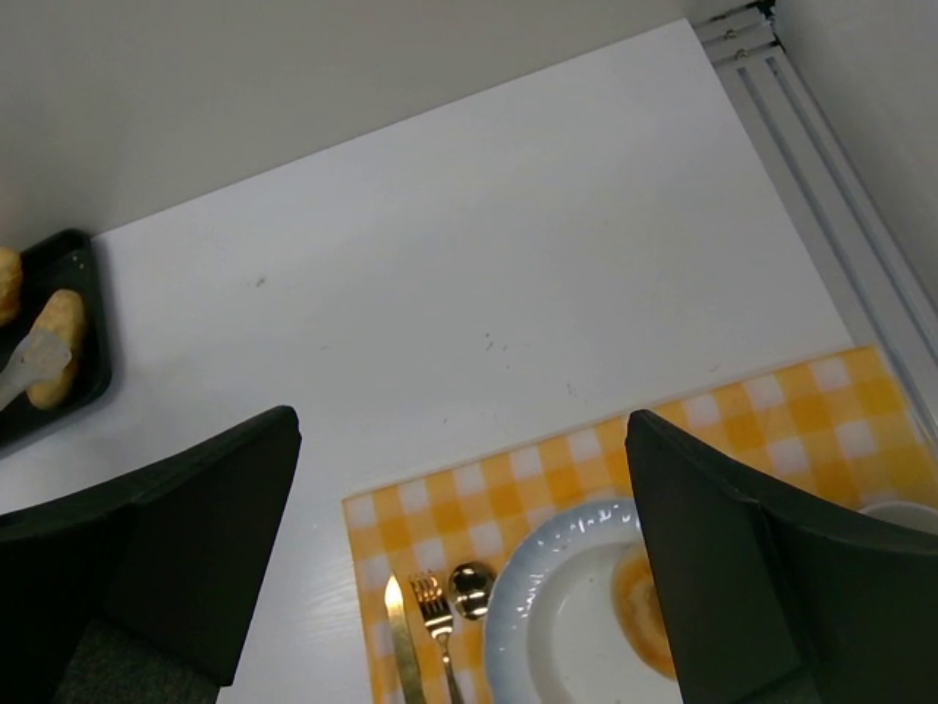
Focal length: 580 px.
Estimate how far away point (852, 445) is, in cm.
43.0
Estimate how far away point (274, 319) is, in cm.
60.7
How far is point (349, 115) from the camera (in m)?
0.622
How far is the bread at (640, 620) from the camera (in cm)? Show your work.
Physical span ≈ 7.4 cm
Edges: (625, 556), (651, 666)
Span in pixels = √((651 − 625)² + (666 − 556)²) = 113 px
Depth = focal length × physical span / span in pixels = 580 × 7.4 / 113 = 38.0 cm
